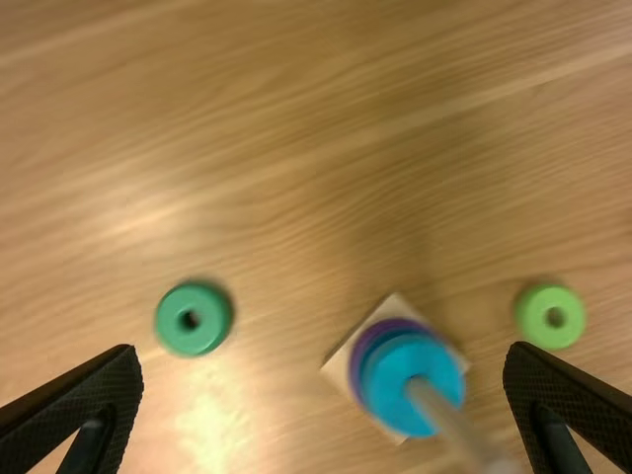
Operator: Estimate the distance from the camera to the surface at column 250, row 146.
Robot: about 13.1 in
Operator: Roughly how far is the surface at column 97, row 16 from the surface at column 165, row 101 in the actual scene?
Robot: about 3.9 in
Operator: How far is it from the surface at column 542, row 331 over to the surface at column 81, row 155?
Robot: about 16.0 in
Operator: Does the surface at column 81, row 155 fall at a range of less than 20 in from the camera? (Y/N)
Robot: Y
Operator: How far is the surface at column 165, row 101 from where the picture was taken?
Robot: about 13.1 in
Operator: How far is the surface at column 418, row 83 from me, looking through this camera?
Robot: about 13.5 in
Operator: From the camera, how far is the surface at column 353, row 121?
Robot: about 13.3 in
